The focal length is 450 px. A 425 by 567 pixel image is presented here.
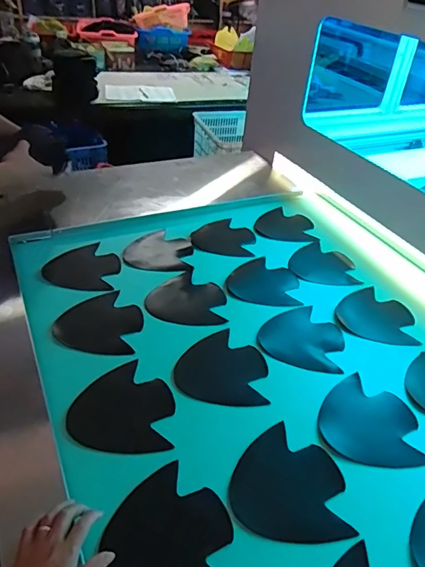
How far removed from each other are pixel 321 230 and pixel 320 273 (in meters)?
0.221

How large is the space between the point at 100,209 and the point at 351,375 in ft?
2.734

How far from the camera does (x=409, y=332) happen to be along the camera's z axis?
104.1 cm

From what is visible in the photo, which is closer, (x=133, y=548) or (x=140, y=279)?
(x=133, y=548)

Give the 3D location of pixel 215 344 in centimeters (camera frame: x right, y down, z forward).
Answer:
(0.5, 13.0, 95.7)

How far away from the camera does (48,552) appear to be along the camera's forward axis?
0.558 m

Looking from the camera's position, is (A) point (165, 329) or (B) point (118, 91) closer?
(A) point (165, 329)

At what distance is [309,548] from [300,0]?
166.1 cm

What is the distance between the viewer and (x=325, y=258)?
4.158ft

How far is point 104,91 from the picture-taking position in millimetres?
2504

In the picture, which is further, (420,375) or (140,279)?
(140,279)

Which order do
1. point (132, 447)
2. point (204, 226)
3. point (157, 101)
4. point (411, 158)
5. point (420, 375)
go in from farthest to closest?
point (157, 101)
point (411, 158)
point (204, 226)
point (420, 375)
point (132, 447)

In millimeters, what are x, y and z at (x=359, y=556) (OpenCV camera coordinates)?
(206, 384, 639)

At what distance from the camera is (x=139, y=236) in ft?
4.176

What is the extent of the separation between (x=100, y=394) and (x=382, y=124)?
1.809m

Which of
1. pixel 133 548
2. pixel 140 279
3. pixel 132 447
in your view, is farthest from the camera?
pixel 140 279

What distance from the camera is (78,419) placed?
77.8 centimetres

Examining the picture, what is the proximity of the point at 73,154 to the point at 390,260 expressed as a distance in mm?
1654

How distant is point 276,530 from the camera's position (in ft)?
2.191

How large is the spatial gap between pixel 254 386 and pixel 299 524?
258mm

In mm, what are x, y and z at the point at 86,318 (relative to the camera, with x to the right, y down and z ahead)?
(-275, 77, 990)

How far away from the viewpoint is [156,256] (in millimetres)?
1207

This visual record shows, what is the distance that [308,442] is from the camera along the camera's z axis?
2.574 feet
